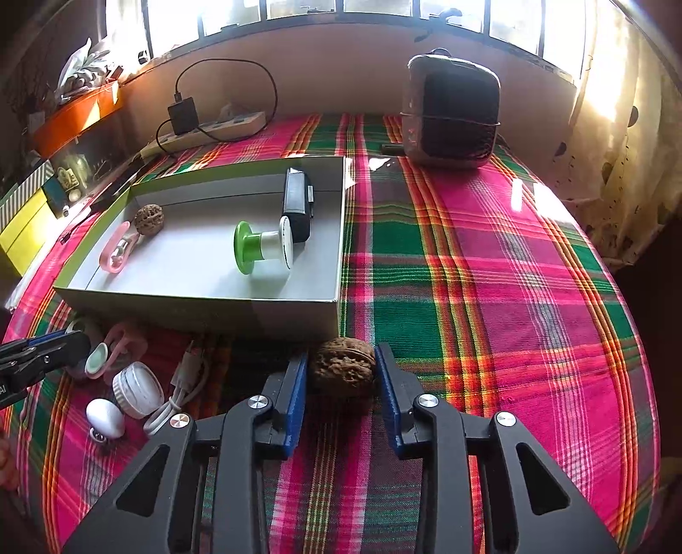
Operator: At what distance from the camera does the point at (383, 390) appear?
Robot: 9.3 centimetres
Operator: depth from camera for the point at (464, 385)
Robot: 11.6 centimetres
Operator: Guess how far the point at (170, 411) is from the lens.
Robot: 10.1 centimetres
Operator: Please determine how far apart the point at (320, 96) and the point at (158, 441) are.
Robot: 53.9 centimetres
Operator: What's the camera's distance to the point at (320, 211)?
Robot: 20.5 centimetres
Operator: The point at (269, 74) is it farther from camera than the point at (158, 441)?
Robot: Yes
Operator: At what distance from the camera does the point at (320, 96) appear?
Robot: 40.6 centimetres
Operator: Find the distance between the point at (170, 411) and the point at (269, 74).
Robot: 53.7 centimetres
